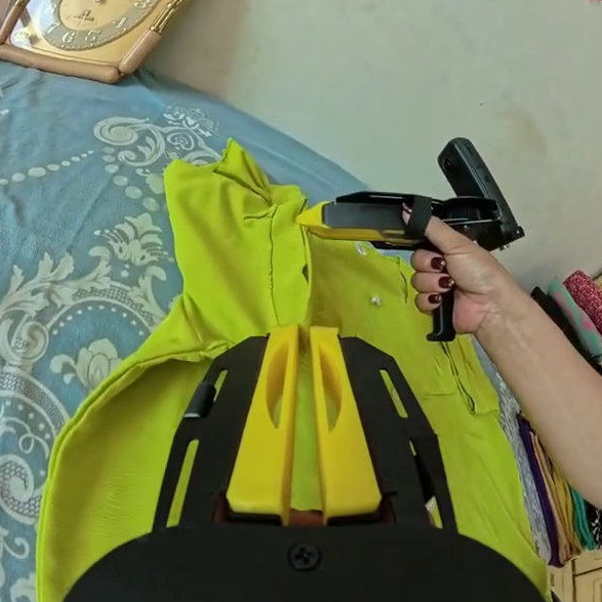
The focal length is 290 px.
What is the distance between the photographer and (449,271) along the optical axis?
20.9 cm

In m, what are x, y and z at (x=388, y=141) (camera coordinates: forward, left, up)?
(0.654, -0.216, 0.409)

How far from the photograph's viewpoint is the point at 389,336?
0.39m

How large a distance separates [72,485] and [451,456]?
0.41 meters

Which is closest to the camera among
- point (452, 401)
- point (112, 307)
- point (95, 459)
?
point (95, 459)

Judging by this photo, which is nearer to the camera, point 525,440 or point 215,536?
point 215,536

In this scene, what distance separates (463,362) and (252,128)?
0.64 m

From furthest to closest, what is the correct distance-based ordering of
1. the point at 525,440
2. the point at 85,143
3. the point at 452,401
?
1. the point at 525,440
2. the point at 452,401
3. the point at 85,143

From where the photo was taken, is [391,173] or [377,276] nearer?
[377,276]

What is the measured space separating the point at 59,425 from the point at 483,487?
1.649 feet

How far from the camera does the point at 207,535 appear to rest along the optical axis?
1.72 inches

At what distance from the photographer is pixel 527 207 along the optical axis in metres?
0.78

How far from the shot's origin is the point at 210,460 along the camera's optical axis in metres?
0.07

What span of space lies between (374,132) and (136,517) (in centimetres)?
80.0

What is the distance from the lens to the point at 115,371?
158 mm

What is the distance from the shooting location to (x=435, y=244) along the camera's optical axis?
0.21 metres

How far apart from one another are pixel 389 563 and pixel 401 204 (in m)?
0.22

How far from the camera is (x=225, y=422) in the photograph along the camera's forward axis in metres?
0.08

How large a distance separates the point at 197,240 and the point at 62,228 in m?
0.13

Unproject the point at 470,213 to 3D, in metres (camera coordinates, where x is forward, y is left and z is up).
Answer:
(0.214, -0.141, 0.077)

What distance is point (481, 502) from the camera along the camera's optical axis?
11.56 inches

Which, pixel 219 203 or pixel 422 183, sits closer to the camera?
pixel 219 203

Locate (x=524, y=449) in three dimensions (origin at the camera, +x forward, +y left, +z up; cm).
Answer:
(49.7, -53.9, -33.5)
